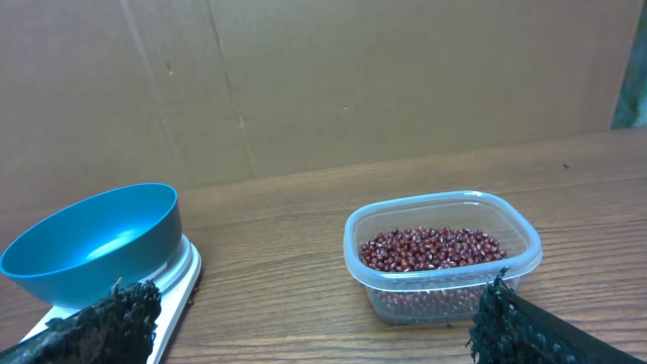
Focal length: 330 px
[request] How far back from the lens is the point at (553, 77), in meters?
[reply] 0.553
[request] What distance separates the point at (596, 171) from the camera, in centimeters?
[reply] 46.8
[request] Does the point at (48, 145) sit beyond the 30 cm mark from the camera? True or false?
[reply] true
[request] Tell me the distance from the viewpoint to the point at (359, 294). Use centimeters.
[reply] 33.4
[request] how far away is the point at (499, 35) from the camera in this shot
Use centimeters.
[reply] 52.5
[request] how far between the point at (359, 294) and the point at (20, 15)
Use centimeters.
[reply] 67.4
